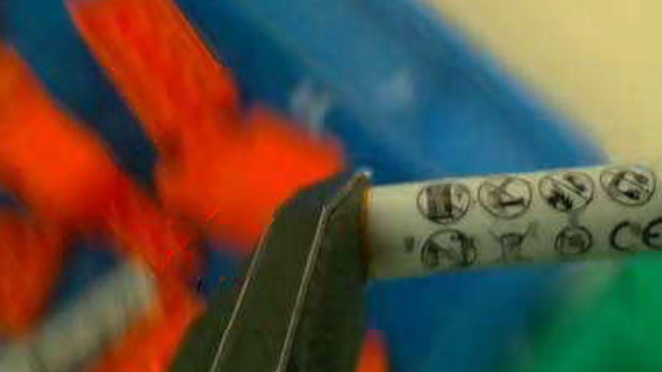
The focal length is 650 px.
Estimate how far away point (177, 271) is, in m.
0.177
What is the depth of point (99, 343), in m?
0.162
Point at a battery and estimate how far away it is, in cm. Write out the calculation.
Pixel: (528, 218)
Edge pixels: (524, 172), (533, 262)
Span in the image = sqrt((533 - 524)^2 + (262 - 172)^2) = 90 px
Actual span ≈ 1.3 cm
Distance = focal length * actual span / span in the image = 650 * 1.3 / 90 = 9.4 cm
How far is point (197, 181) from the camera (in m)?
0.185
